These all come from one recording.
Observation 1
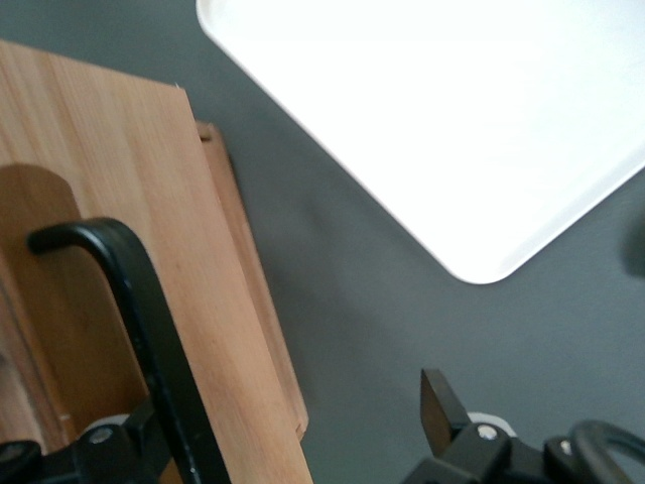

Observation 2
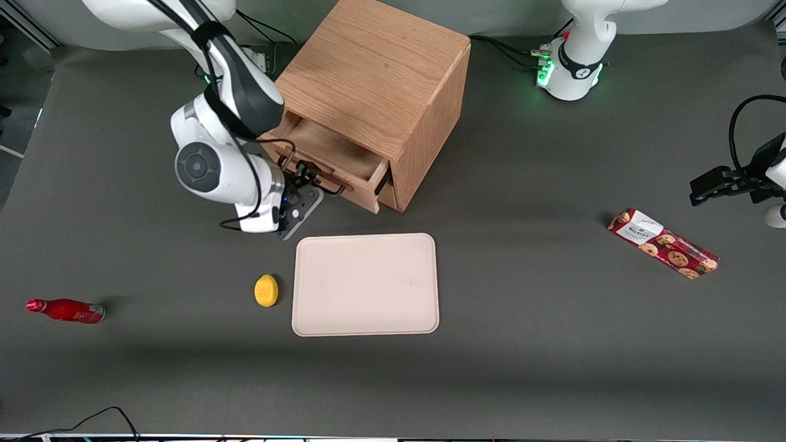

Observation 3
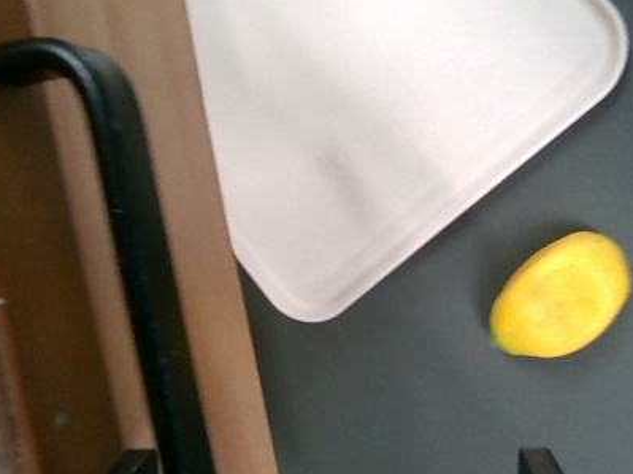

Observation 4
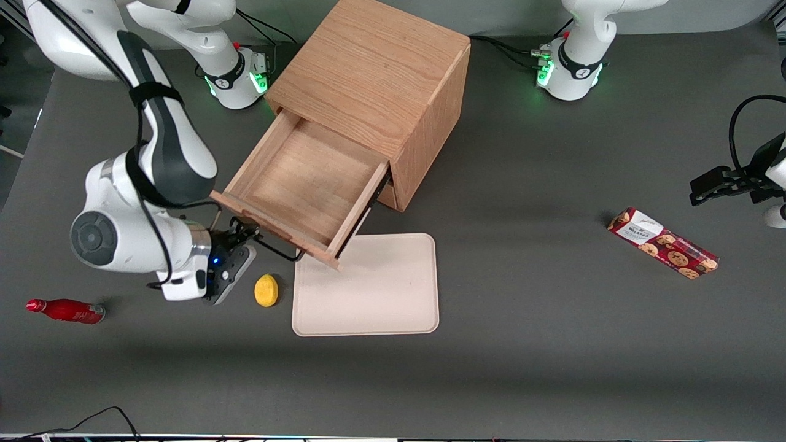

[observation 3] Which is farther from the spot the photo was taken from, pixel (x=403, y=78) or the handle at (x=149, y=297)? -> pixel (x=403, y=78)
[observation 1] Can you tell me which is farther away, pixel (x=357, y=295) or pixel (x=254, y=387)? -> pixel (x=357, y=295)
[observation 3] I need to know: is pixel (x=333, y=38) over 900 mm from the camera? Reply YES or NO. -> NO.
